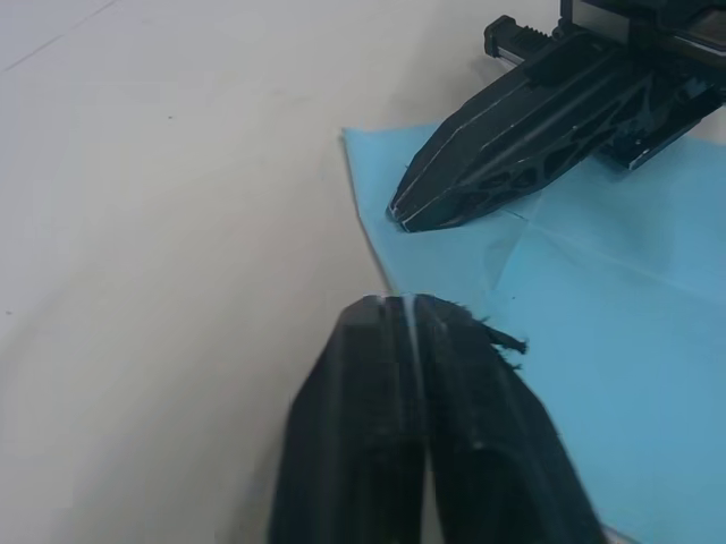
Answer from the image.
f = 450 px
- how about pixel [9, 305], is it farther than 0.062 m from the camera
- yep
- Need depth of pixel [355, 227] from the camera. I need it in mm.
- About 128 mm.
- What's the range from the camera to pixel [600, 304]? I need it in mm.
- Looks like 112 mm.
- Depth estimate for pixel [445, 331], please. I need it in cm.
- Approximately 7.3 cm.
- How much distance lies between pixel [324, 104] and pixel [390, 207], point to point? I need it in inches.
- That's roughly 2.4 in.
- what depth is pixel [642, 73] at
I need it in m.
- Close to 0.111 m.
